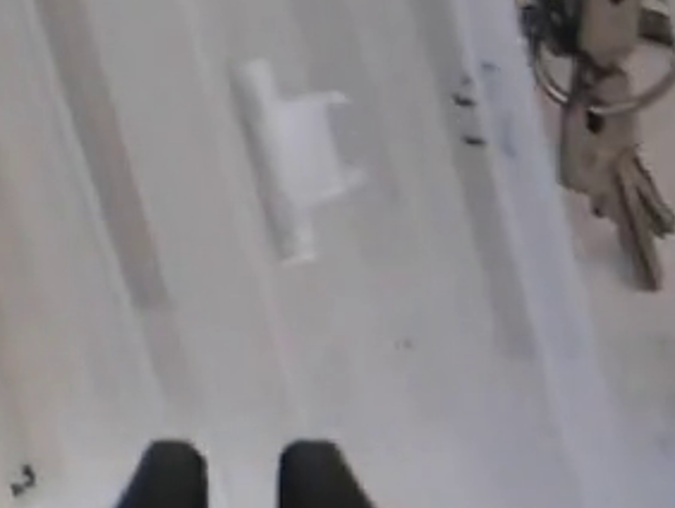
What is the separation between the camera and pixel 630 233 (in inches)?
10.01

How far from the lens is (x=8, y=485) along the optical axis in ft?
1.03

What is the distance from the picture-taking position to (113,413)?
337 mm

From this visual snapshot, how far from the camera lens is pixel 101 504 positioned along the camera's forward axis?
33.3cm
